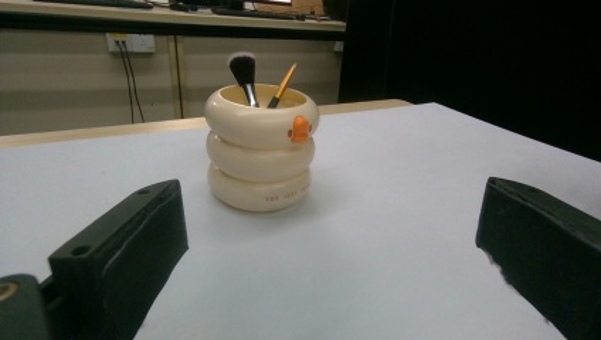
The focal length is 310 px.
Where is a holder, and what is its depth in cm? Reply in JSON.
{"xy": [260, 146], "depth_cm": 25.0}
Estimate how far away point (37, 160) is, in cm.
32.7
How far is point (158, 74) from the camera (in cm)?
136.0
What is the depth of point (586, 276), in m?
0.061
